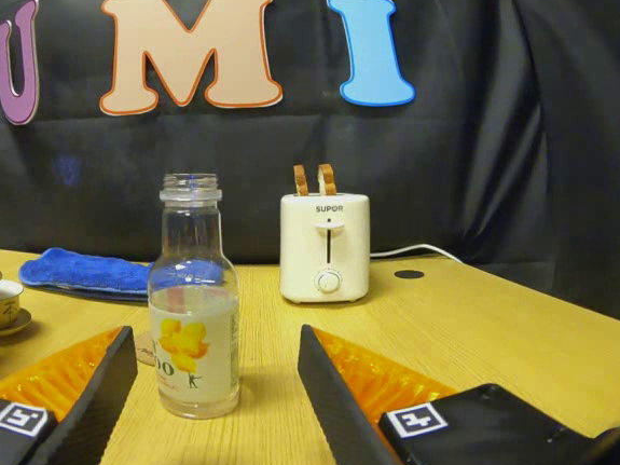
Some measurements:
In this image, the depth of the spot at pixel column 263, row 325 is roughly 438mm.
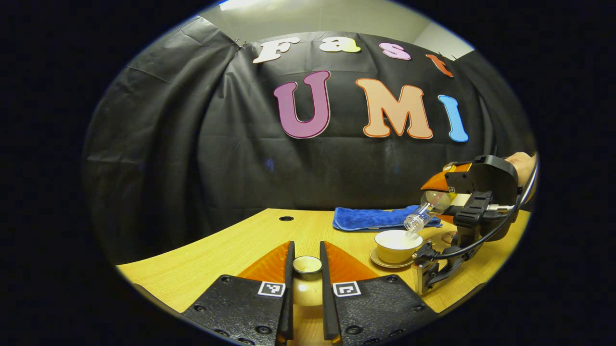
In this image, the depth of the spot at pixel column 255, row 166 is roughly 655mm.
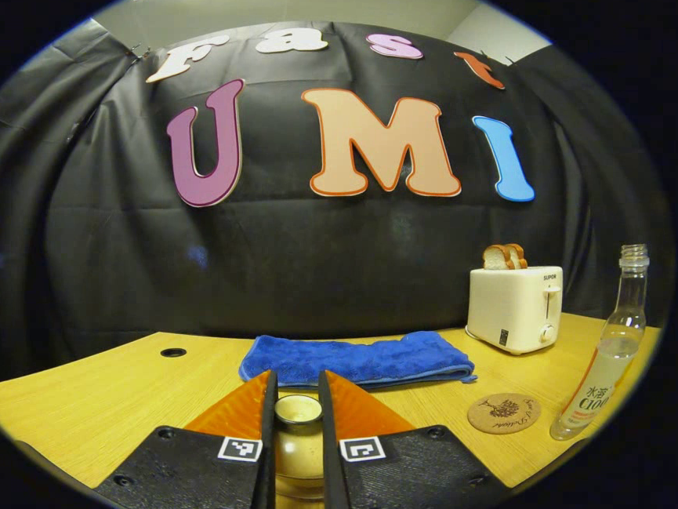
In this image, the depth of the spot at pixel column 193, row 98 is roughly 484mm.
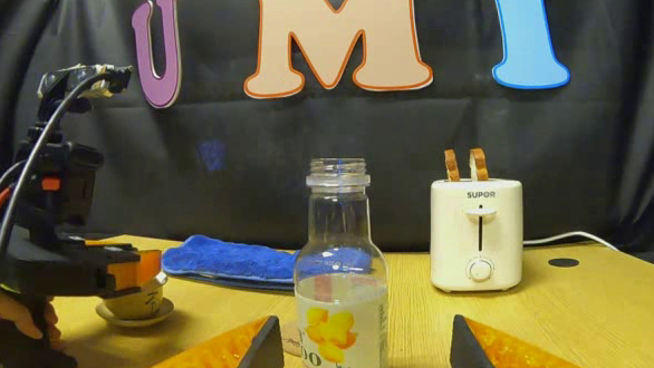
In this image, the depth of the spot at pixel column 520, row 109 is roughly 619mm.
